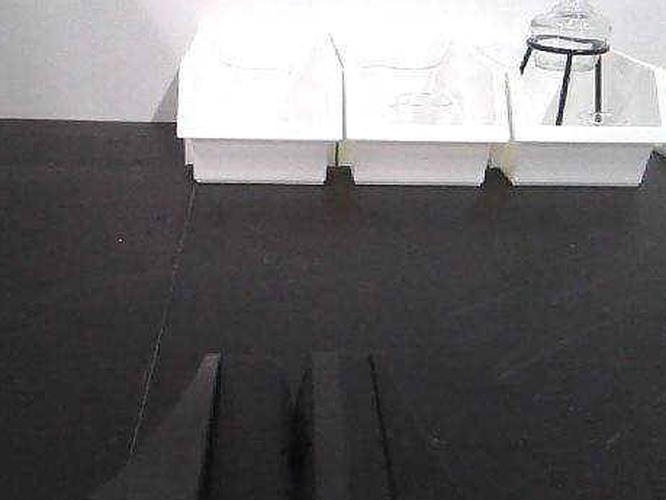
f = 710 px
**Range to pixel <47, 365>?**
41.3 centimetres

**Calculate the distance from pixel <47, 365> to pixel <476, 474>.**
24.5 centimetres

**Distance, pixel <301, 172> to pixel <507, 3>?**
35.0 centimetres

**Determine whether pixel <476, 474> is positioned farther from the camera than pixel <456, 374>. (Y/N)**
N

